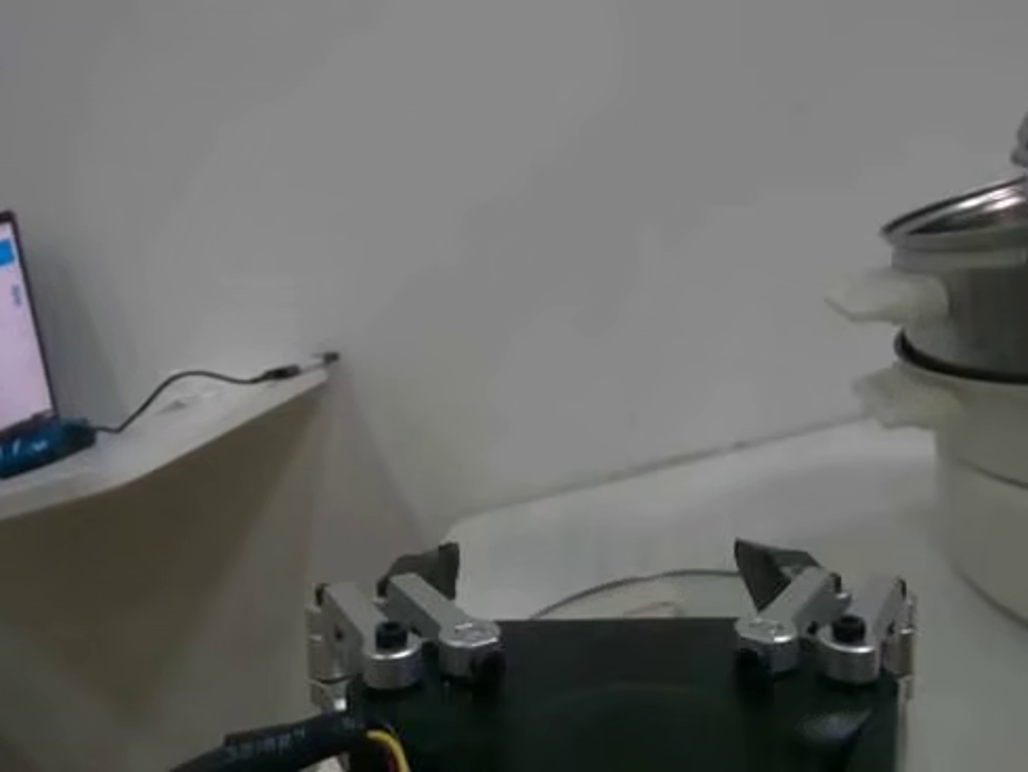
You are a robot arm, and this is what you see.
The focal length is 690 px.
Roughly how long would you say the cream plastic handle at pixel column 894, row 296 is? I'd say 0.063 meters.
